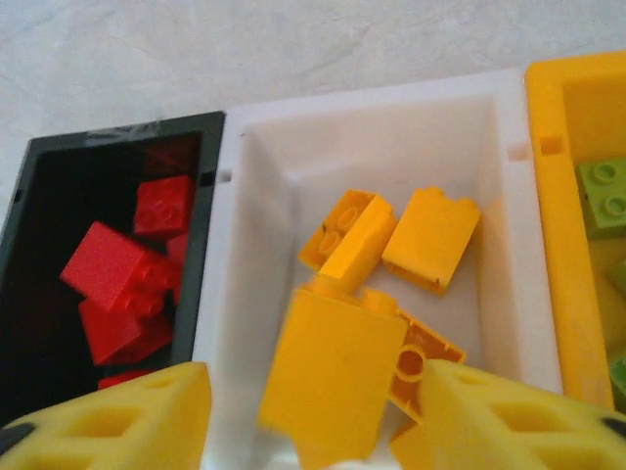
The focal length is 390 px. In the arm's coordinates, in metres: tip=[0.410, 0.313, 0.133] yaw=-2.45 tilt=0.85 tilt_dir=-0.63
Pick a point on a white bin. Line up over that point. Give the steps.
White bin: pixel (453, 134)
Where the gripper would land: (375, 380)
Offset right in the image: about 0.047 m
Offset up in the image: about 0.095 m
Image right, in the arm's axes = (cos(yaw), sin(yaw)) = (cos(-2.45), sin(-2.45)) = (-0.770, -0.638)
Image up, in the arm's axes = (-sin(yaw), cos(yaw)) = (0.638, -0.770)
Move = offset right * image right + offset up * image up = 0.047 * (-0.770, -0.638) + 0.095 * (0.638, -0.770) = (0.024, -0.103) m
New position = tip + move = (0.410, 0.313) + (0.024, -0.103) = (0.434, 0.210) m
Length of the move = sqrt(0.024^2 + (-0.103)^2) = 0.106 m
Already lined up (within 0.02 m)? 0.106 >= 0.02, so no
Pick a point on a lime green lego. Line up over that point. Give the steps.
Lime green lego: pixel (601, 178)
Where the gripper would land: (375, 380)
Offset right in the image: about 0.108 m
Offset up in the image: about 0.082 m
Image right, in the arm's axes = (cos(yaw), sin(yaw)) = (cos(-2.45), sin(-2.45)) = (-0.770, -0.638)
Image up, in the arm's axes = (-sin(yaw), cos(yaw)) = (0.638, -0.770)
Move = offset right * image right + offset up * image up = 0.108 * (-0.770, -0.638) + 0.082 * (0.638, -0.770) = (-0.031, -0.132) m
New position = tip + move = (0.410, 0.313) + (-0.031, -0.132) = (0.379, 0.181) m
Length of the move = sqrt((-0.031)^2 + (-0.132)^2) = 0.136 m
Already lined up (within 0.02 m)? 0.136 >= 0.02, so no
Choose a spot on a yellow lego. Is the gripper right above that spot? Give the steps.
Yellow lego: pixel (435, 227)
Where the gripper would land: (375, 380)
Offset right in the image: about 0.036 m
Offset up in the image: about 0.065 m
Image right, in the arm's axes = (cos(yaw), sin(yaw)) = (cos(-2.45), sin(-2.45)) = (-0.770, -0.638)
Image up, in the arm's axes = (-sin(yaw), cos(yaw)) = (0.638, -0.770)
Move = offset right * image right + offset up * image up = 0.036 * (-0.770, -0.638) + 0.065 * (0.638, -0.770) = (0.014, -0.073) m
New position = tip + move = (0.410, 0.313) + (0.014, -0.073) = (0.424, 0.240) m
Length of the move = sqrt(0.014^2 + (-0.073)^2) = 0.074 m
Lined up (within 0.02 m)? 0.074 >= 0.02, so no
